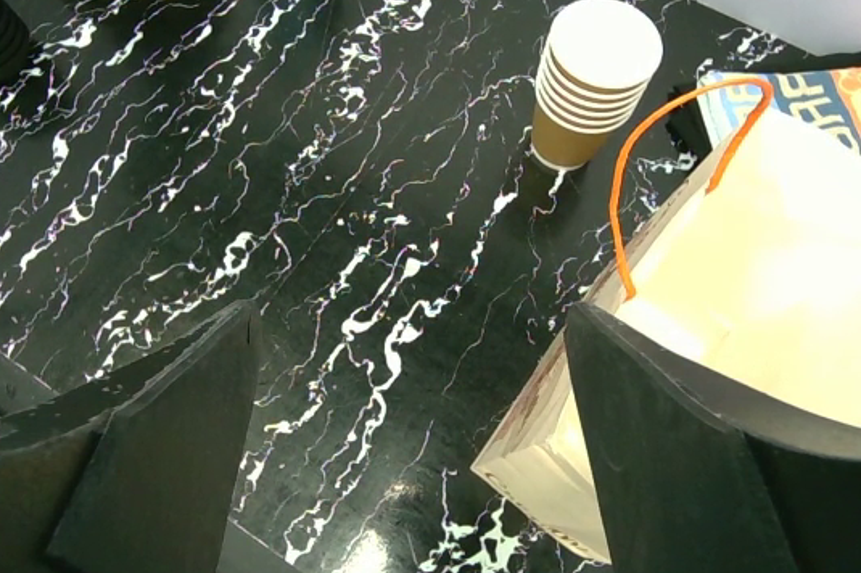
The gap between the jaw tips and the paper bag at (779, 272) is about 24 cm.
